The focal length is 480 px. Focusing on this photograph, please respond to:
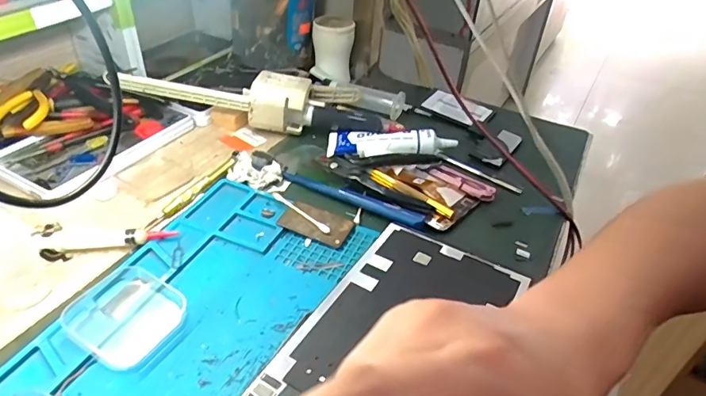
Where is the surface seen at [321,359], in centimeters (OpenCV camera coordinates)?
(-2.0, 10.3, 30.9)

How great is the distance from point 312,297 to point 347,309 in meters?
0.032

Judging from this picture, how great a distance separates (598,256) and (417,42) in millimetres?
414

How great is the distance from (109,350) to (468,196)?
0.327 m

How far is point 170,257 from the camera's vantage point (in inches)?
15.17

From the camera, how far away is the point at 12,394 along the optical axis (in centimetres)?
28.9

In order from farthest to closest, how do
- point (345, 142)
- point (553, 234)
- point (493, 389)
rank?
point (345, 142)
point (553, 234)
point (493, 389)

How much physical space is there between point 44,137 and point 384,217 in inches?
13.98

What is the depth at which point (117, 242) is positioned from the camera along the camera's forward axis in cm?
40.1

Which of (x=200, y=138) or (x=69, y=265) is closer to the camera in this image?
(x=69, y=265)

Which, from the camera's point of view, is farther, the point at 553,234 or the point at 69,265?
the point at 553,234

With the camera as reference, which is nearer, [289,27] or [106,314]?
[106,314]

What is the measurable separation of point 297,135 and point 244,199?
0.126 meters

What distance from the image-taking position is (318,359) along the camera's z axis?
310 mm

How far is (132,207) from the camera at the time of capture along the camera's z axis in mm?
439

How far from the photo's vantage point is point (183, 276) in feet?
1.215

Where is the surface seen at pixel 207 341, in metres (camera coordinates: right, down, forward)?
(-0.099, 0.098, 0.329)

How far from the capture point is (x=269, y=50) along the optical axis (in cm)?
64.3

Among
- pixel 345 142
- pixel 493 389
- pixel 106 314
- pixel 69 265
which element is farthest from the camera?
pixel 345 142

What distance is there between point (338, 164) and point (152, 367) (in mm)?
246

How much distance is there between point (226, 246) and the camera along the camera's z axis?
0.403m

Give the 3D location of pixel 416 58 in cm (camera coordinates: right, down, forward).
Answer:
(8.3, -18.1, 62.7)

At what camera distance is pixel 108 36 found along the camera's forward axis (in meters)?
0.554
